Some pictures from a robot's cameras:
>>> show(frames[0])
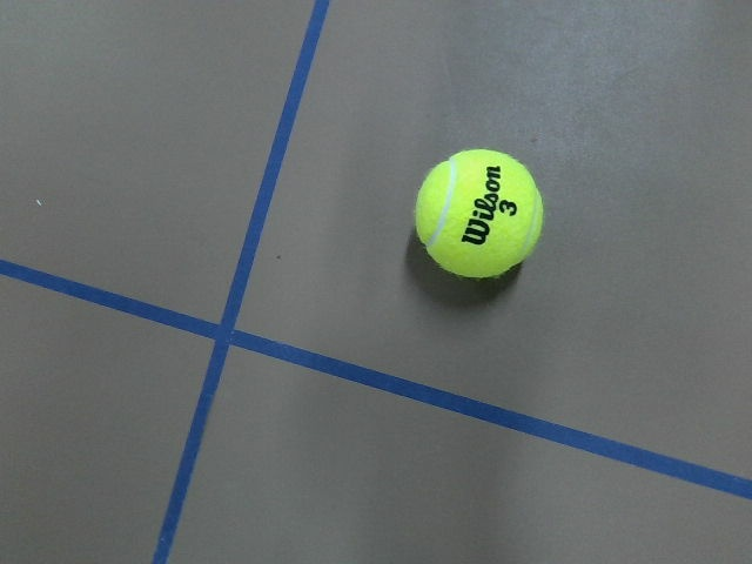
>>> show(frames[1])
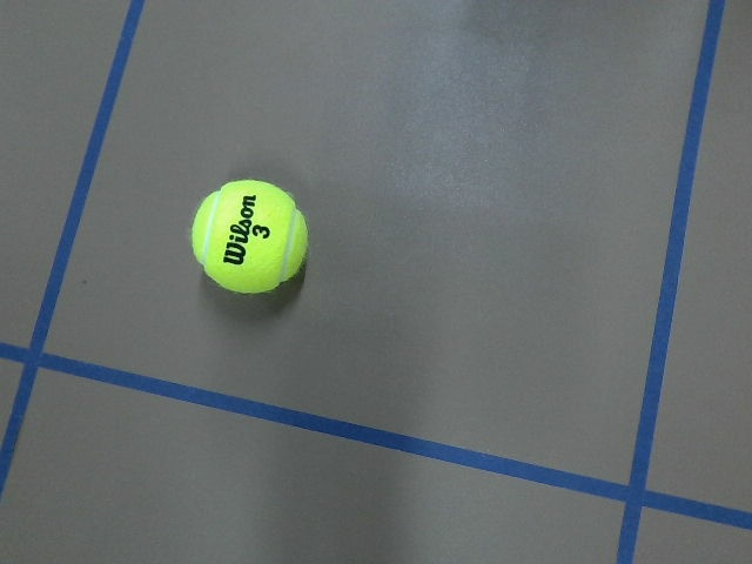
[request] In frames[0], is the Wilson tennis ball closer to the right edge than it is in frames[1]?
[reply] Yes.
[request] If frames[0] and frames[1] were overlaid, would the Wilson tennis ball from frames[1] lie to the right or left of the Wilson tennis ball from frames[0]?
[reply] Left.
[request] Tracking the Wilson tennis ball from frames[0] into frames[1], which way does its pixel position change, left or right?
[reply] Left.
